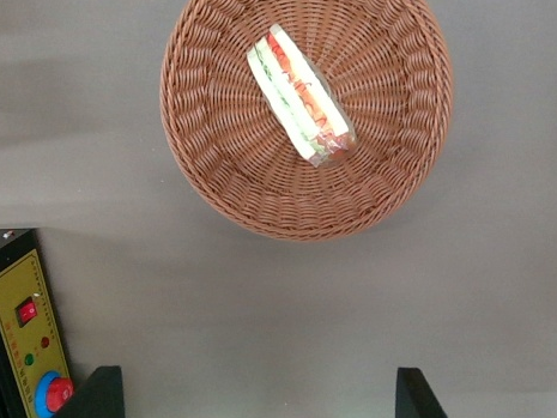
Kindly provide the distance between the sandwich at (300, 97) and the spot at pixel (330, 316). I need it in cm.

30.7 cm

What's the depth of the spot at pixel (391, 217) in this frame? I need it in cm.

55.7 cm

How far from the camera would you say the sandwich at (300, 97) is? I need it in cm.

42.4 cm

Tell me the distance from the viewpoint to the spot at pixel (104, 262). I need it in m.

0.605 m

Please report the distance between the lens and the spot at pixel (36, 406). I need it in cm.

56.3 cm

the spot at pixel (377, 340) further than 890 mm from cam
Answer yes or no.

no

